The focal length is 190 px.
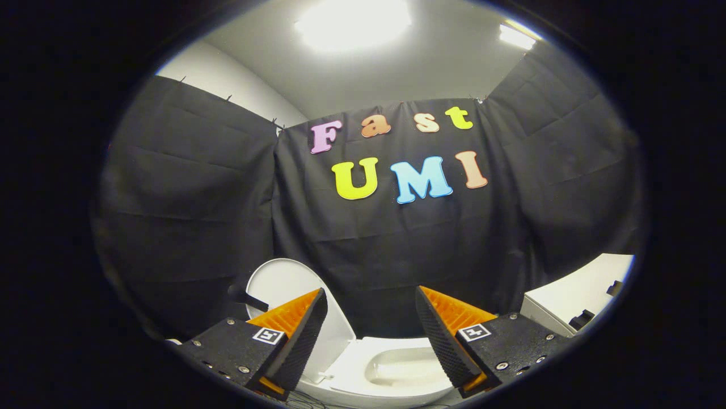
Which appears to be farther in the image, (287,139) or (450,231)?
(287,139)

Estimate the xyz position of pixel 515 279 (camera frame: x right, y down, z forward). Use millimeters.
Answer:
(949, 506, 856)

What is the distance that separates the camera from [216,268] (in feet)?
2.429

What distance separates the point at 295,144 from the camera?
1.253m

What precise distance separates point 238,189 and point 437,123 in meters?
1.425

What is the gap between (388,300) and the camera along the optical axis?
1023 millimetres

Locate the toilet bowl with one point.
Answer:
[397, 369]

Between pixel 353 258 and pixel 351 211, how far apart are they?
324 mm

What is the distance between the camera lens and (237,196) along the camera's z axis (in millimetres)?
951

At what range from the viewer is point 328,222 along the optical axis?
1.132 m

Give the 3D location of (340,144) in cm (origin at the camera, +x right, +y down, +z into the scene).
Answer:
(-20.3, -54.2, 120.6)

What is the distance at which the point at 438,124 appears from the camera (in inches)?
43.89

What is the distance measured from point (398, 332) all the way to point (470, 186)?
118.4 cm

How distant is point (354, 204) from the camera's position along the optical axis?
1.128 m

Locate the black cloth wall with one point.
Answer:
[187,198]

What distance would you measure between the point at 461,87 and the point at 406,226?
1821mm

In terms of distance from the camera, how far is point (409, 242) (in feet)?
3.436

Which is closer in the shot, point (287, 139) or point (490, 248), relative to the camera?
point (490, 248)

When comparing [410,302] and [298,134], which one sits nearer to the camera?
[410,302]

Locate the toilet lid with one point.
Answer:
[283,283]
